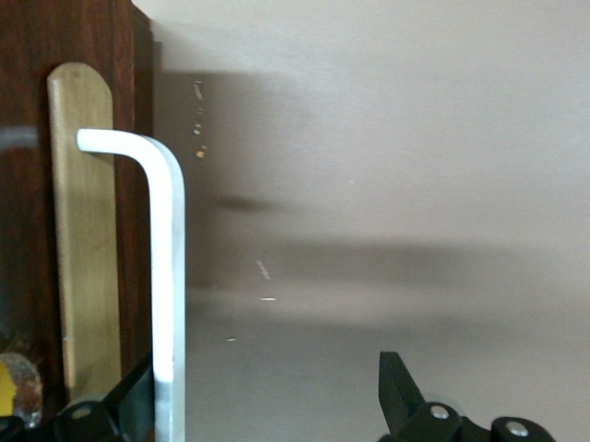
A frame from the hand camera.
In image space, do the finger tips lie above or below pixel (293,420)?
above

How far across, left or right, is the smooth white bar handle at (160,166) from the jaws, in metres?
left: 0.037

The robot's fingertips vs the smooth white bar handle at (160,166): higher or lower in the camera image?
lower

